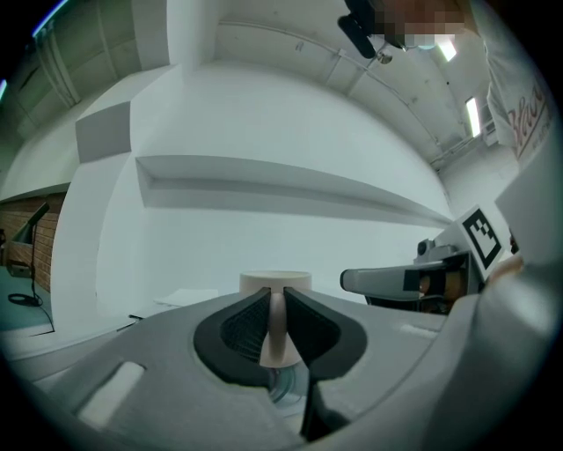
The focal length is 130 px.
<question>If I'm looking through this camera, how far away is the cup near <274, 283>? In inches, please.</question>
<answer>about 4.7 in</answer>
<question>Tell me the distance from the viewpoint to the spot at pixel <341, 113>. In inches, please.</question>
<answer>about 37.0 in</answer>
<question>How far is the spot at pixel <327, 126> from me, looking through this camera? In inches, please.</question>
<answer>about 29.4 in</answer>
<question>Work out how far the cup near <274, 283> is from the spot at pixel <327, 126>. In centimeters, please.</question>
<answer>about 99.8 cm</answer>
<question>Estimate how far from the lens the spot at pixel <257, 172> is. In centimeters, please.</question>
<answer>about 55.2 cm</answer>
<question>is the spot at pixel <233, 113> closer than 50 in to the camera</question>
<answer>yes</answer>
